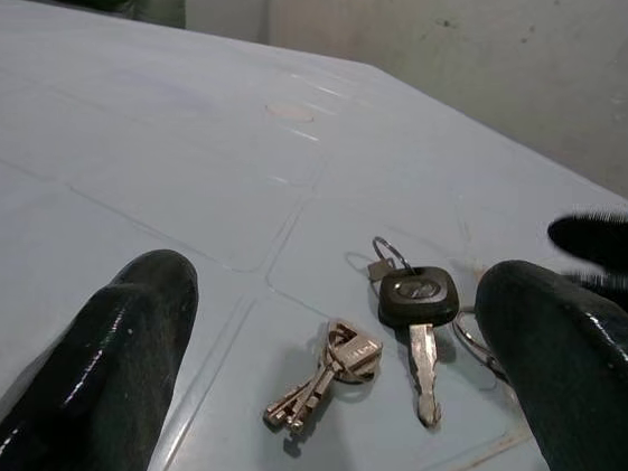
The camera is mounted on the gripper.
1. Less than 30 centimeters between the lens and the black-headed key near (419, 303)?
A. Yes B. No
A
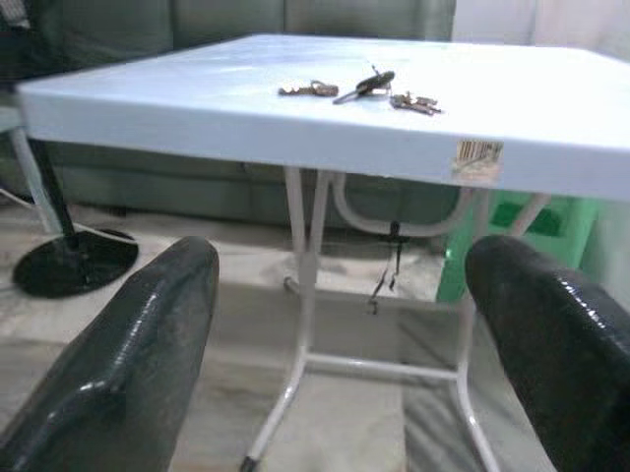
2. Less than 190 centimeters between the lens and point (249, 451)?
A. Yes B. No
A
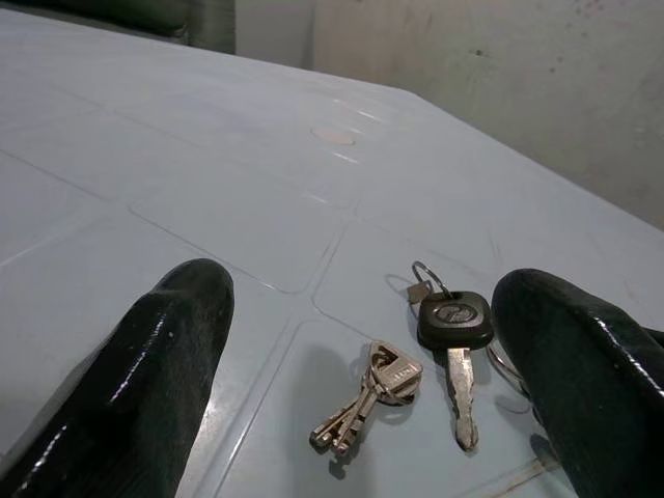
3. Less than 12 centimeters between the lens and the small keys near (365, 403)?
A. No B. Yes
A
